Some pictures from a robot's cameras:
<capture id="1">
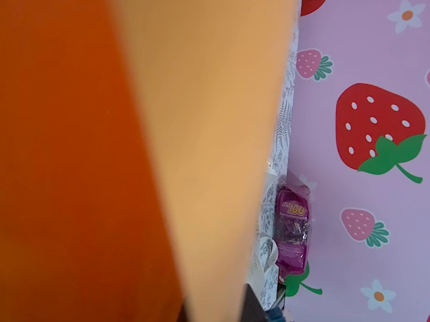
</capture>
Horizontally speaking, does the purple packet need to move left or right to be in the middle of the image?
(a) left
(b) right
a
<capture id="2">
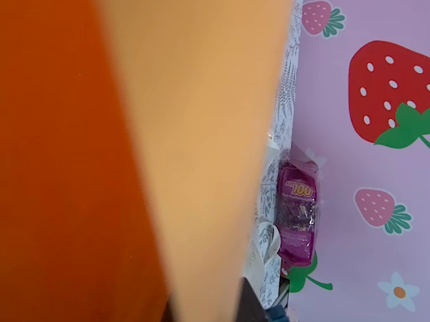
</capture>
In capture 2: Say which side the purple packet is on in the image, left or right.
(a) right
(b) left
a
